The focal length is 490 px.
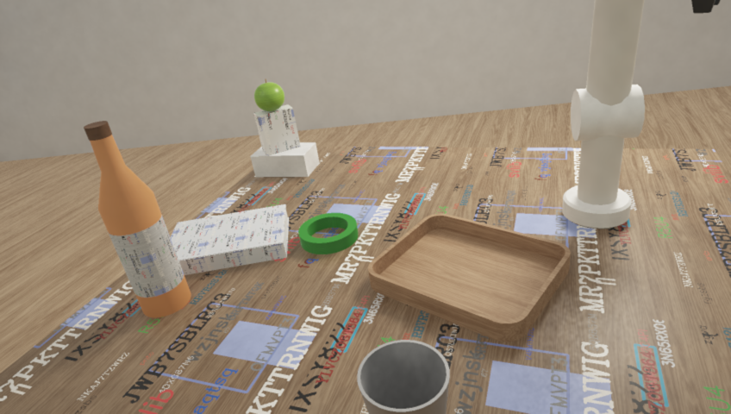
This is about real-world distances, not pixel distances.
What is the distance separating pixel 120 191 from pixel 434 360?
18.92 inches

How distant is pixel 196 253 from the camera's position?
0.854 metres

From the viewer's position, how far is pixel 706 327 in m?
0.599

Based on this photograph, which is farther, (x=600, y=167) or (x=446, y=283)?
(x=600, y=167)

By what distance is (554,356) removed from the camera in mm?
589

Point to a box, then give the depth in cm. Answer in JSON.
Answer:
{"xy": [277, 130], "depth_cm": 115.0}

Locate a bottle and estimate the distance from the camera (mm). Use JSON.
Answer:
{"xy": [137, 229], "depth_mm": 690}

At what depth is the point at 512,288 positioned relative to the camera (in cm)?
70.5

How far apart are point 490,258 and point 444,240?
92 millimetres

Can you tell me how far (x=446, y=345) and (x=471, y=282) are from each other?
0.132m

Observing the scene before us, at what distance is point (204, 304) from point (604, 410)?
22.54 inches

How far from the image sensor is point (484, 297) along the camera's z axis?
0.696 meters

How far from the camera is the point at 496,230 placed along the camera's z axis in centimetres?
80.2

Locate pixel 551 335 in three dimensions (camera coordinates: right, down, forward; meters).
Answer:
(0.236, 0.163, 0.620)

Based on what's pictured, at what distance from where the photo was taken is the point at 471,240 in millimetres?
830

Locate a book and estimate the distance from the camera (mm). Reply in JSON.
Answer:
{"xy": [231, 239], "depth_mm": 881}

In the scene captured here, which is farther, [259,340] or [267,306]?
[267,306]

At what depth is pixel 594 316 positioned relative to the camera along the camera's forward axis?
0.640 m

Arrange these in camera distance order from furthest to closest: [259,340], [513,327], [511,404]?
[259,340] → [513,327] → [511,404]

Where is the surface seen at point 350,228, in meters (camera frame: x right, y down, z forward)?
(-0.027, 0.039, 0.874)
